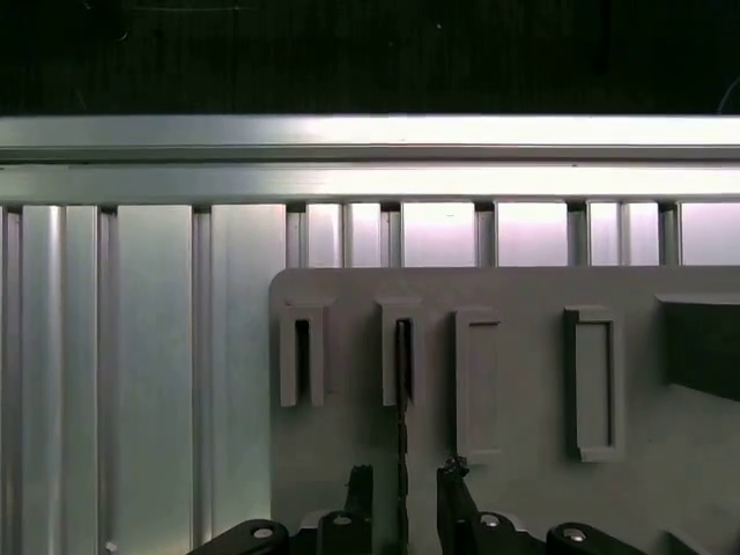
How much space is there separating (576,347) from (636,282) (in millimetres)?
40

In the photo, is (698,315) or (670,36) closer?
(698,315)

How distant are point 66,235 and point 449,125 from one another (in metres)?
0.17

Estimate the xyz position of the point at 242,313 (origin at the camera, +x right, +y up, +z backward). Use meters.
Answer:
(-0.052, -0.012, -0.188)

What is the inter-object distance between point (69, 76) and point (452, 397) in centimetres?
114.5

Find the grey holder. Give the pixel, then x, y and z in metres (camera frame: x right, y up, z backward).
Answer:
[520,382], at (0.062, -0.040, -0.185)

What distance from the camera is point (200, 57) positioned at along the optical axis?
0.97 meters

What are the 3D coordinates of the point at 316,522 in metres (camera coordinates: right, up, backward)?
(-0.014, -0.065, -0.123)

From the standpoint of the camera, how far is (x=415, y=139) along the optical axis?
19.0cm

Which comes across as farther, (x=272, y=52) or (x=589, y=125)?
(x=272, y=52)

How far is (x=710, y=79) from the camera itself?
1020mm

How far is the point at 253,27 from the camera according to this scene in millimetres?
980

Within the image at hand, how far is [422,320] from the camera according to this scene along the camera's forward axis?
0.16 m

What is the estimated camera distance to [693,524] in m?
0.19

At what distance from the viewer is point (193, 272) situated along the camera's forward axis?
0.19 meters

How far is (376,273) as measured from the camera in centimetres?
18.5

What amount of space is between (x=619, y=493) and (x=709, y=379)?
0.06 metres

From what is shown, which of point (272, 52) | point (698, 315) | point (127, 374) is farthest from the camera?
point (272, 52)
